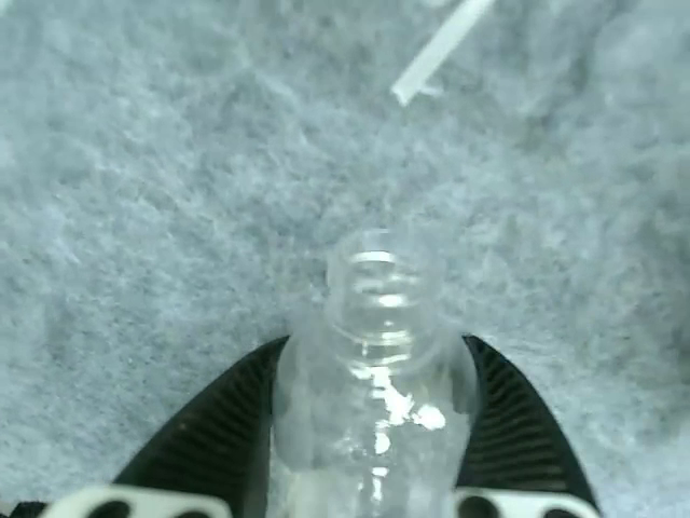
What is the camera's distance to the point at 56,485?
15.3 centimetres

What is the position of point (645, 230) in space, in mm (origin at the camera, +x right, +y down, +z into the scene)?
(60, -6, 102)

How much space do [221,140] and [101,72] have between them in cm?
2.5

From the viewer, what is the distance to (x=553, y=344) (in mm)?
117

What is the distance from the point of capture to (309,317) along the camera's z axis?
4.51 inches

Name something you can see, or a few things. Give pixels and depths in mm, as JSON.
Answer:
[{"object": "bottle", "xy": [377, 325], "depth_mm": 106}]

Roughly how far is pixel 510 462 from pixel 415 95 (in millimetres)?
69

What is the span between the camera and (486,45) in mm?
88

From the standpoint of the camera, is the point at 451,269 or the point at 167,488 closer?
the point at 167,488

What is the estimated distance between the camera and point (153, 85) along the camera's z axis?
0.094m

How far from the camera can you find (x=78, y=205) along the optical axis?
0.351ft

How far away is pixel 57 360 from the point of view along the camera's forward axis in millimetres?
129

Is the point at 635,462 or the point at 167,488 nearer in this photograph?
the point at 167,488

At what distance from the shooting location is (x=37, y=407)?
0.138m

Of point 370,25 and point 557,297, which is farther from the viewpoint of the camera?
point 557,297

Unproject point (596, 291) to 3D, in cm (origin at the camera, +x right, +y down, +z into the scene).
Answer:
(5.4, 0.7, 11.0)

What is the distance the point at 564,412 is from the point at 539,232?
0.176 ft

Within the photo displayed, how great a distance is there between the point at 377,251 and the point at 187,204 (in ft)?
0.140
